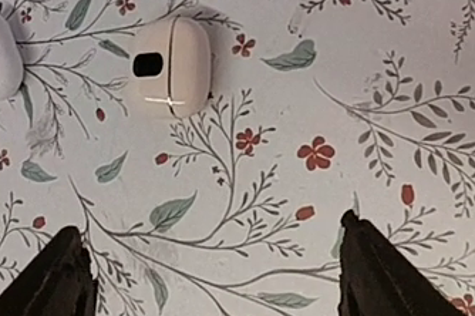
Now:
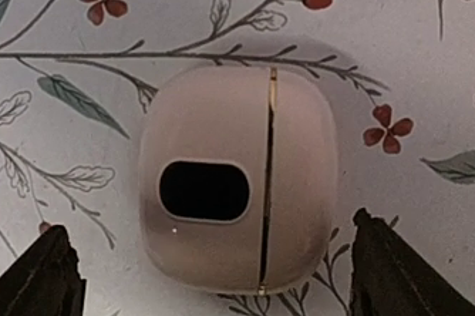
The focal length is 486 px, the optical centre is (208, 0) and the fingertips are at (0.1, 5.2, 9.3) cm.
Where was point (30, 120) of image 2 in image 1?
[95, 62]
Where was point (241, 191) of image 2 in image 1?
[160, 62]
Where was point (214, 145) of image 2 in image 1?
[151, 46]
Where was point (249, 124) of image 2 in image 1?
[164, 36]
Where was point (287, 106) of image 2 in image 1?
[179, 28]
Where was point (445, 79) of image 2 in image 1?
[271, 18]
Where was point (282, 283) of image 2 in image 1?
[188, 115]
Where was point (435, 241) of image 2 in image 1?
[272, 102]
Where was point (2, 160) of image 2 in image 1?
[81, 82]
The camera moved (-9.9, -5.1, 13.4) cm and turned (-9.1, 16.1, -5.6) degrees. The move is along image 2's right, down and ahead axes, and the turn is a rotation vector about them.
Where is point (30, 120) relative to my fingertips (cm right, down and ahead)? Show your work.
In image 1: (95, 62)
Lens distortion: large, but it has little effect on this depth
With the camera's turn undone = (95, 62) rotated by (9.1, -16.1, 5.6) degrees = (-65, -33)
Disparity in y = -33 − 120 = -153 px
Pixels from centre = -33 − 0 = -33 px
Depth = (focal length × move down − pixels from centre × move ahead) ÷ disparity = (486 × (-5.1) − (-33) × 13.4) ÷ (-153) = (-2478.6 − (-442.2)) ÷ (-153) = -2036.4 ÷ (-153) = 13.3 cm
Right of the camera ≈ -5.2 cm
Down from the camera ≈ 3.5 cm
Offset = (right, down, depth) − fingertips = (-5.2, 3.5, 13.3) − (0.1, 5.2, 9.3) = (-5.3, -1.7, 4.0) cm
Between the fingers? no
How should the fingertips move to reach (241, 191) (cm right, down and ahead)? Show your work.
In image 1: (160, 62)
Lens distortion: large, but it has little effect on this depth
With the camera's turn undone = (160, 62) rotated by (9.1, -16.1, 5.6) degrees = (13, -27)
Disparity in x = 13 − 241 = -228 px
Pixels from centre = 13 − 208 = -195 px
Depth = (focal length × move right − pixels from centre × move ahead) ÷ disparity = (486 × (-9.9) − (-195) × 13.4) ÷ (-228) = (-4811.4 − (-2613)) ÷ (-228) = -2198.4 ÷ (-228) = 9.6 cm
Right of the camera ≈ 0.7 cm
Down from the camera ≈ 4.0 cm
Offset = (right, down, depth) − fingertips = (0.7, 4.0, 9.6) − (0.1, 5.2, 9.3) = (0.6, -1.2, 0.3) cm
Between the fingers? maybe
